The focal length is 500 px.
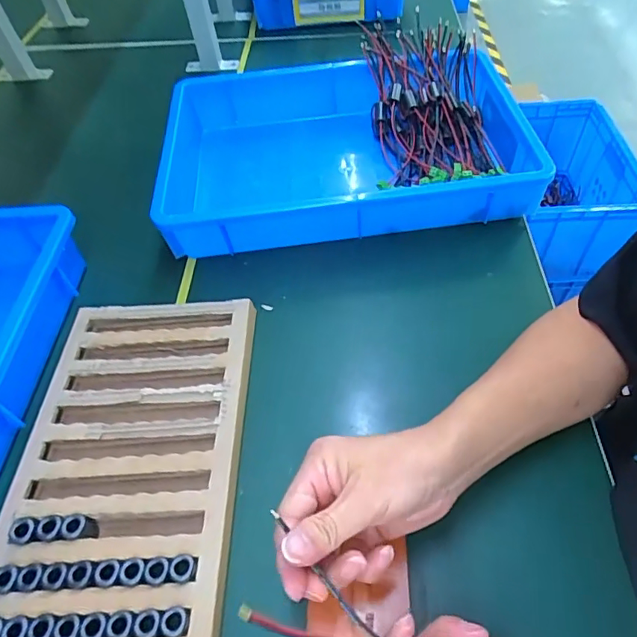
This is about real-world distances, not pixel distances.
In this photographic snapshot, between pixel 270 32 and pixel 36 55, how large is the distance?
0.39 metres

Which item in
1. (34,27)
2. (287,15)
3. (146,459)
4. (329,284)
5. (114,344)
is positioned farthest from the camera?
(34,27)

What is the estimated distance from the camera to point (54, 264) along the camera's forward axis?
52.4cm

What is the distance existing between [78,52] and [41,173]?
22.4cm

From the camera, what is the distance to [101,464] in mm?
437

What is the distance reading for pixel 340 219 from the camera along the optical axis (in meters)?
0.54

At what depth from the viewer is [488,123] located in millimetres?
668

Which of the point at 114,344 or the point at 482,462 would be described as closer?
the point at 482,462

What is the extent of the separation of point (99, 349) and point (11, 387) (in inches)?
3.81

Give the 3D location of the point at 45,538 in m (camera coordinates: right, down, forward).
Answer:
(-0.200, 0.161, 0.401)

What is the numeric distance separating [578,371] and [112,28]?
140.1 cm

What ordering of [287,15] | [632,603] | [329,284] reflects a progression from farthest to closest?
[287,15], [329,284], [632,603]

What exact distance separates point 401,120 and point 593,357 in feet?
1.37

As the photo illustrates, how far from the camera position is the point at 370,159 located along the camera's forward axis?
2.220ft

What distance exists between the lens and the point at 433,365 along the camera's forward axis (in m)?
0.50

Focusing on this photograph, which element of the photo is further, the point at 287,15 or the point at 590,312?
the point at 287,15

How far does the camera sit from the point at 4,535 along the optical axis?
1.340 ft

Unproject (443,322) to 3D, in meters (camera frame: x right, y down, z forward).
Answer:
(0.132, 0.004, 0.516)

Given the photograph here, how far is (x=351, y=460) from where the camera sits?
33.7cm

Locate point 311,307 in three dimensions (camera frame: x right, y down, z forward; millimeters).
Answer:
(-7, -13, 542)

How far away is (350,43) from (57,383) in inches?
29.83

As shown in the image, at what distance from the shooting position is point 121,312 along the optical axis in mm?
527
